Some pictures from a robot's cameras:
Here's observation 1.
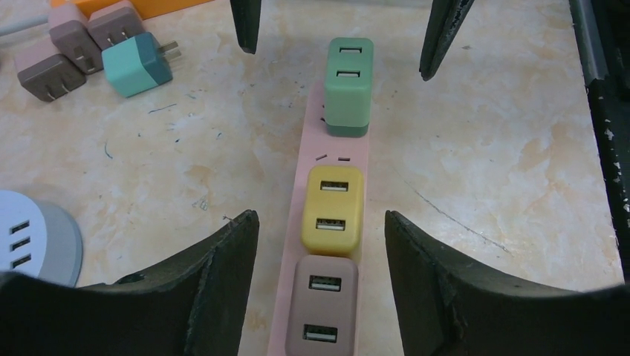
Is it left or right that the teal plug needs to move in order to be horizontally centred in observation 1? right
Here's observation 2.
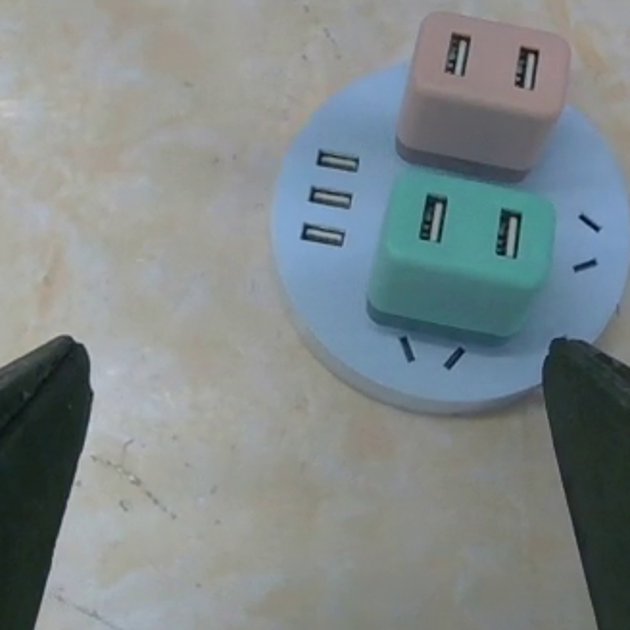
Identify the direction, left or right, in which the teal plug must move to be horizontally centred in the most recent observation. left
